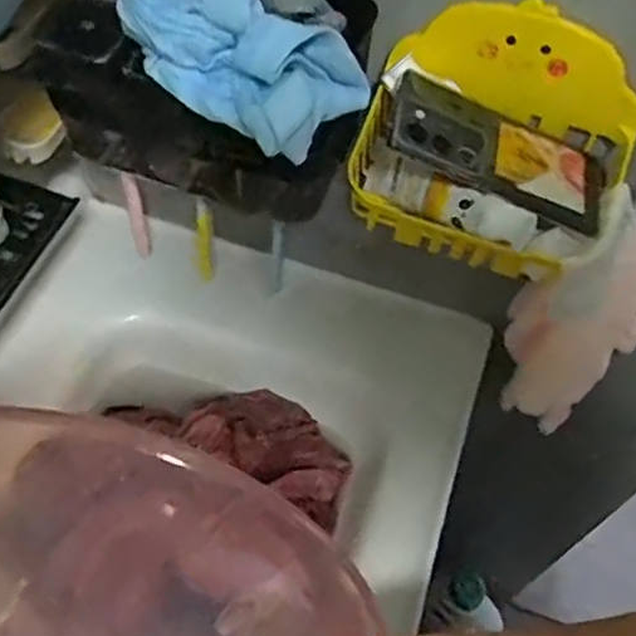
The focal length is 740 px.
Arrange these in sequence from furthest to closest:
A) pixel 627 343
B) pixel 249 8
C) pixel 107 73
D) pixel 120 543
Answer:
1. pixel 627 343
2. pixel 120 543
3. pixel 107 73
4. pixel 249 8

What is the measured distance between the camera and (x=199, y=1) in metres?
0.435

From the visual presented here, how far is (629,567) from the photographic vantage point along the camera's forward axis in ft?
5.200

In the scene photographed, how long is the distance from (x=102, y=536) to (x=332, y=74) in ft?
1.343

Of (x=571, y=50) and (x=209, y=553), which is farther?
(x=209, y=553)

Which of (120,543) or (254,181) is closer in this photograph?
(254,181)

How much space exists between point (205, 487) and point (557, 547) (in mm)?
732

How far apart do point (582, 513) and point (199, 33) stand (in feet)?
3.077

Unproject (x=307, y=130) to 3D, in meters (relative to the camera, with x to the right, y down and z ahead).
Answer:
(-0.007, -0.113, 0.448)

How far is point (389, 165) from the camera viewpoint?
57.2 cm

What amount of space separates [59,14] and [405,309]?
426 millimetres

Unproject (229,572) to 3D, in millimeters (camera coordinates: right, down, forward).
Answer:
(-76, 219, 638)

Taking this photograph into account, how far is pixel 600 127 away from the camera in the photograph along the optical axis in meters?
0.554

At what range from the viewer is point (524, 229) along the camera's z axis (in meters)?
0.510

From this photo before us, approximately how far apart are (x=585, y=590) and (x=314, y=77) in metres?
1.493

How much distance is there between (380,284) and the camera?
0.787 m

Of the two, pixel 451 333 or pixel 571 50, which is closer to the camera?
pixel 571 50

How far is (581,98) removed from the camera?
54.1cm

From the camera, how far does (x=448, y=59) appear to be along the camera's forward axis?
55.5cm

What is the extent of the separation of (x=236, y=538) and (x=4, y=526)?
191 mm

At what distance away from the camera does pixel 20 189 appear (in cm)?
64.0

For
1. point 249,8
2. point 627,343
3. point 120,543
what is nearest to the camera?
point 249,8

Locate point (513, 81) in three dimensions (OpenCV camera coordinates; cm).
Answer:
(14.4, -17.4, 55.0)
